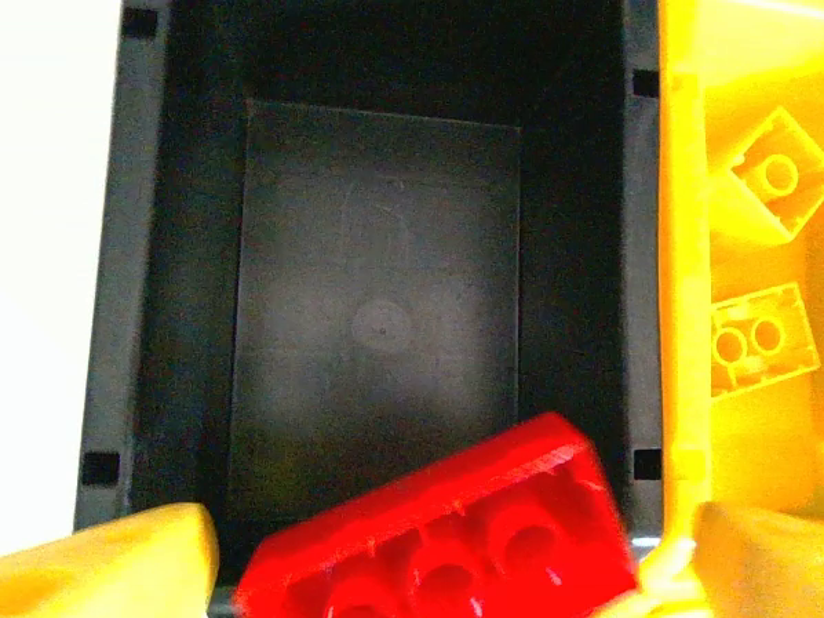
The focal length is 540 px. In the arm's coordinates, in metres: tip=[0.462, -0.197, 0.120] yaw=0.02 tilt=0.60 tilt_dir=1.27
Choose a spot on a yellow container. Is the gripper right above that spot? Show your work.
Yellow container: pixel (682, 276)
Going straight down, the gripper lands at: (394, 465)
Offset right in the image ≈ 0.057 m
Offset up in the image ≈ 0.049 m
Image right, in the arm's axes = (cos(yaw), sin(yaw)) = (cos(0.02), sin(0.02)) = (1.000, 0.020)
Image up, in the arm's axes = (-sin(yaw), cos(yaw)) = (-0.020, 1.000)
Move = offset right * image right + offset up * image up = 0.057 * (1.000, 0.020) + 0.049 * (-0.020, 1.000) = (0.056, 0.050) m
Target = tip + move = (0.462, -0.197) + (0.056, 0.050) = (0.518, -0.147) m
Distance to move = sqrt(0.056^2 + 0.050^2) = 0.075 m
Lined up (within 0.02 m)? 0.075 >= 0.02, so no
